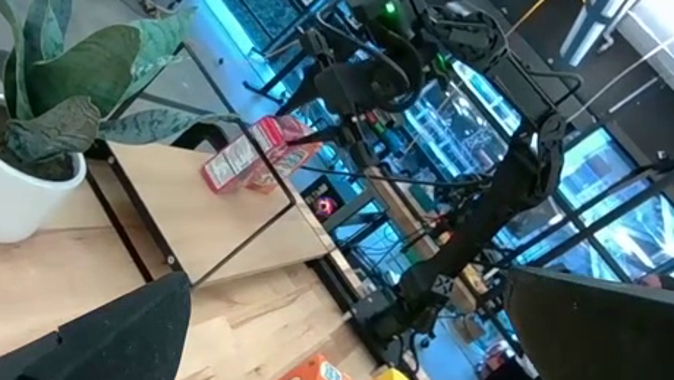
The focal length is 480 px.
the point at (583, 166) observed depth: 3.44 m
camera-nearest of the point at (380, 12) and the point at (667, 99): the point at (380, 12)
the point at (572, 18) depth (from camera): 3.36 m
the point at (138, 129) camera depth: 0.34 m
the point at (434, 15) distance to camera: 0.55 m
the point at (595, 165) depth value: 3.43 m
